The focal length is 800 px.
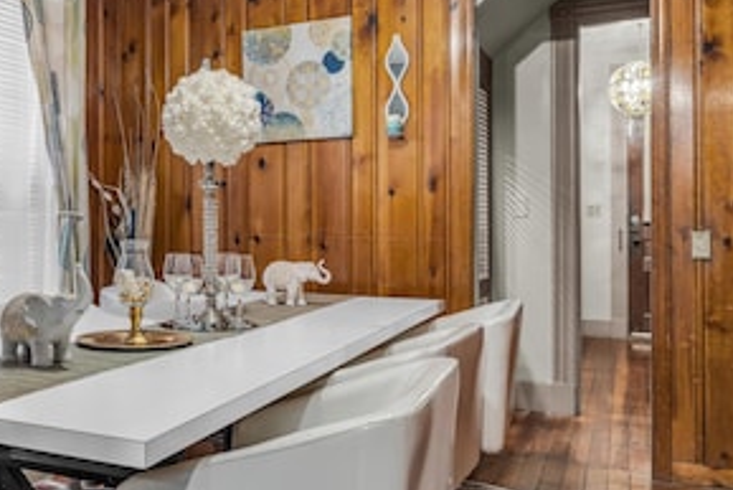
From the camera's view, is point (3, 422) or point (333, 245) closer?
point (3, 422)

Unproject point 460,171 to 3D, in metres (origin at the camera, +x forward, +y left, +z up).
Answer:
(3.84, -0.41, 0.34)

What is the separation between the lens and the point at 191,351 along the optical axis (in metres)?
2.03

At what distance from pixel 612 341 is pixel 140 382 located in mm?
6272

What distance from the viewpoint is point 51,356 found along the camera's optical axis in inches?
69.6

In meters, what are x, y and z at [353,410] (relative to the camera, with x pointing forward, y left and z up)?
(1.81, 0.04, -0.37)

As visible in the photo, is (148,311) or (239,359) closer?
(239,359)

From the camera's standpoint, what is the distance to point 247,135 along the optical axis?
2445 millimetres

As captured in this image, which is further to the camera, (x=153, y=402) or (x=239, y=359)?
(x=239, y=359)

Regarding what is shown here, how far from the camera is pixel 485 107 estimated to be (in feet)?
15.5

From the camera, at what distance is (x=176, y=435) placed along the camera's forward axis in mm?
1296

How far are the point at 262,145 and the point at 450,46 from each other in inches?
41.3

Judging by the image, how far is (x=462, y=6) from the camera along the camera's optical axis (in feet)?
12.5

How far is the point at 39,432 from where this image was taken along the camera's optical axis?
4.18ft

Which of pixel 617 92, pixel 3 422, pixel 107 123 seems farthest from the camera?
pixel 617 92

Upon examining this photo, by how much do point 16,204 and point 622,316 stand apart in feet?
18.2

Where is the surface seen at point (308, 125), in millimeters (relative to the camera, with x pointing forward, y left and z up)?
(4037, 310, 602)

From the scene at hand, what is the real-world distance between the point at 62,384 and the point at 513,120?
3.67m

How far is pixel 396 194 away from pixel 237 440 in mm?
2272

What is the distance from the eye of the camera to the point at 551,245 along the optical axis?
15.1 feet

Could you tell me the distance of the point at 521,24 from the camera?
4.84 meters

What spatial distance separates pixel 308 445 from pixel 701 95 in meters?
2.77

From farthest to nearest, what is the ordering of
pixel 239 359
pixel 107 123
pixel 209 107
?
pixel 107 123
pixel 209 107
pixel 239 359
